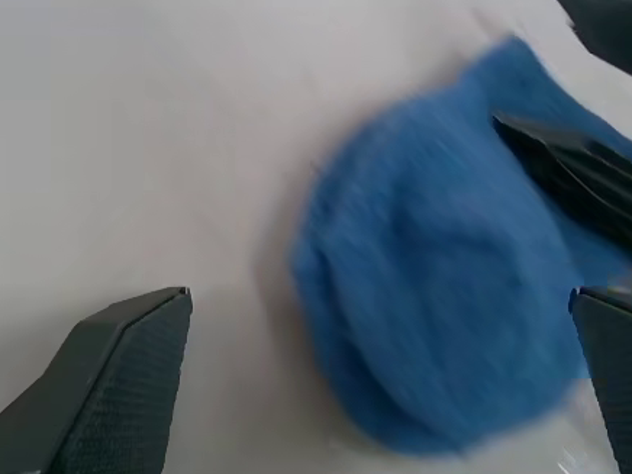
The distance between the lens and pixel column 423, row 79 is 19 cm.
The estimated depth of pixel column 200, row 405 from the camera is 10 cm.
Pixel column 205, row 87 and pixel column 36, row 292 differ in depth, and the closer of them is pixel column 36, row 292.
